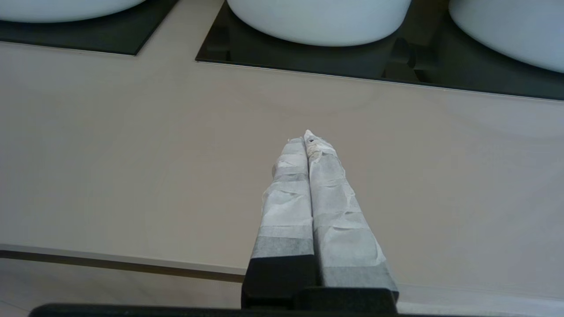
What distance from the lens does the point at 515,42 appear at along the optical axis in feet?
1.042

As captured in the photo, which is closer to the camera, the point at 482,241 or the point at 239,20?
the point at 482,241

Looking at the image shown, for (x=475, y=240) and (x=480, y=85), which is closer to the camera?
(x=475, y=240)

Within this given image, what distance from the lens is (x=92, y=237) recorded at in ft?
0.617

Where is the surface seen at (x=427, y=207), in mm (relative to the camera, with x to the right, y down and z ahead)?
(109, 36, 214)

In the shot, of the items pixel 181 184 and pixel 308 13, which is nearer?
pixel 181 184

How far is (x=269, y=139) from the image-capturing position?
24.6cm

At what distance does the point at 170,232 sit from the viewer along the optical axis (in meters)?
0.192

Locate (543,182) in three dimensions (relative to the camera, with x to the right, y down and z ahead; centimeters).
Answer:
(21.6, 1.9, 23.4)

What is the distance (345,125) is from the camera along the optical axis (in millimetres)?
261

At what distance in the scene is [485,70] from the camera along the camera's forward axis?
32.2 cm

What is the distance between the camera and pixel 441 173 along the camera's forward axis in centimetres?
23.4

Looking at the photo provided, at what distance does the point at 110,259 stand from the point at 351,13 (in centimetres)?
31.1

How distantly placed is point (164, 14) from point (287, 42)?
16.4 centimetres

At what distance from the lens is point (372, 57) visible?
12.80 inches

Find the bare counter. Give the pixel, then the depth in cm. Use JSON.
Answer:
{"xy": [131, 154], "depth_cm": 23.0}

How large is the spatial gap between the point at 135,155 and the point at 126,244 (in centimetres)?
7.6

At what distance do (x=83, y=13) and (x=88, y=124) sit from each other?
7.08 inches
